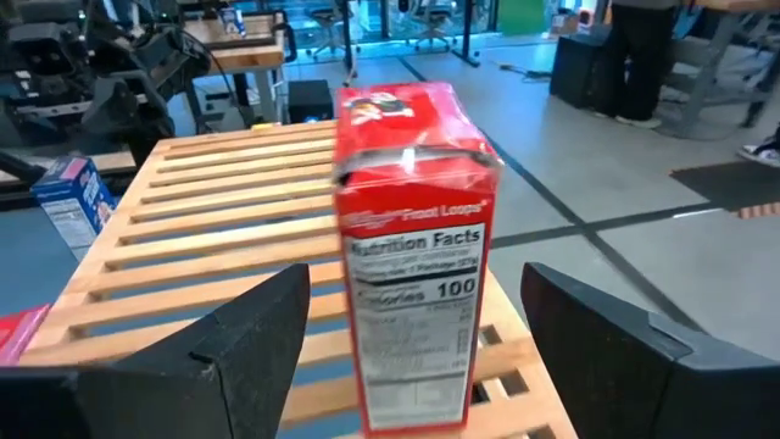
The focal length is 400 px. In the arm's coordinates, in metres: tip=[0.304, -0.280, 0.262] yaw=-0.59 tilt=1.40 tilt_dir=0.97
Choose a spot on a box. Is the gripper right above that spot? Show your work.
Box: pixel (414, 245)
Going straight down, the gripper lands at: (424, 283)
Gap right in the image ≈ -0.004 m
Gap up in the image ≈ -0.006 m (as if seen from straight overhead; perspective puts the point's pixel above the landing spot)
Image right, in the arm's axes = (cos(yaw), sin(yaw)) = (cos(-0.59), sin(-0.59)) = (0.831, -0.556)
Image up, in the arm's axes = (-sin(yaw), cos(yaw)) = (0.556, 0.831)
Move = gap right * image right + gap up * image up = -0.004 * (0.831, -0.556) + (-0.006) * (0.556, 0.831) = (-0.007, -0.003) m
Goal = tip + move = (0.304, -0.280) + (-0.007, -0.003) = (0.297, -0.283) m
Distance to move = sqrt((-0.007)^2 + (-0.003)^2) = 0.008 m
Lined up (within 0.02 m)? 0.008 < 0.02, so yes
